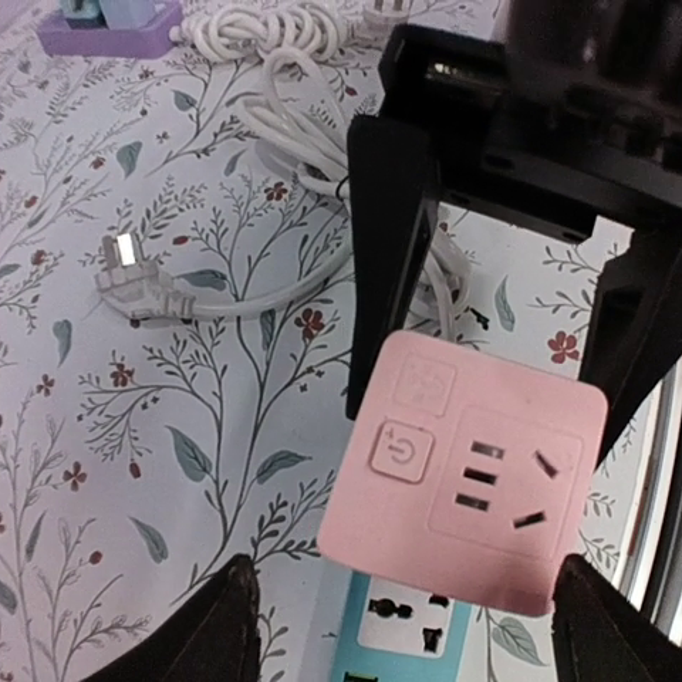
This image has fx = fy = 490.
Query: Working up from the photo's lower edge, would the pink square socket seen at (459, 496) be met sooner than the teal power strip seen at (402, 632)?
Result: No
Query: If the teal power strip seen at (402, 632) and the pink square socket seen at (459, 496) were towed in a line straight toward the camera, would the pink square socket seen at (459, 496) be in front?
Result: Yes
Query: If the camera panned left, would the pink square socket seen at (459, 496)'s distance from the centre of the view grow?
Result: Yes
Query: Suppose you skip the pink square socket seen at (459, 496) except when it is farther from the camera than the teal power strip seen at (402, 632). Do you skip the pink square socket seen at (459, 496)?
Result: Yes
